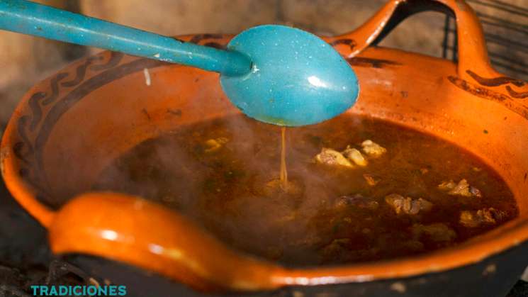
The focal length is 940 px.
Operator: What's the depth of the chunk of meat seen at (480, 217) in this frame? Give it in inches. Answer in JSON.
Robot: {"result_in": 28.4}
